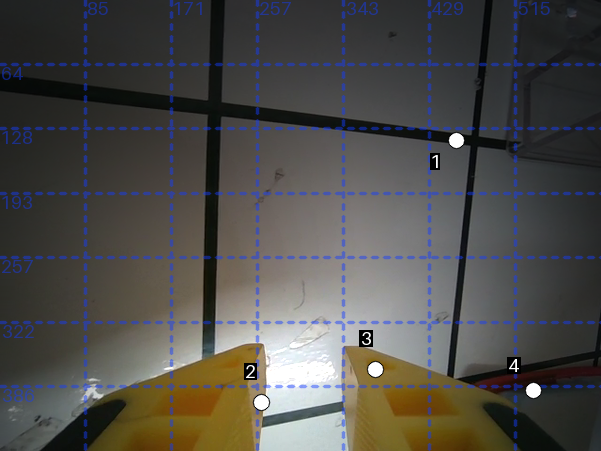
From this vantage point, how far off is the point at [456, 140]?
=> ~14.0 cm
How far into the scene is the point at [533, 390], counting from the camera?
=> ~16.4 cm
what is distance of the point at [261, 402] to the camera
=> ~8.7 cm
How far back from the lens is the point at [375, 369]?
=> ~7.7 cm
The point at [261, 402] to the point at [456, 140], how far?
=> ~11.4 cm
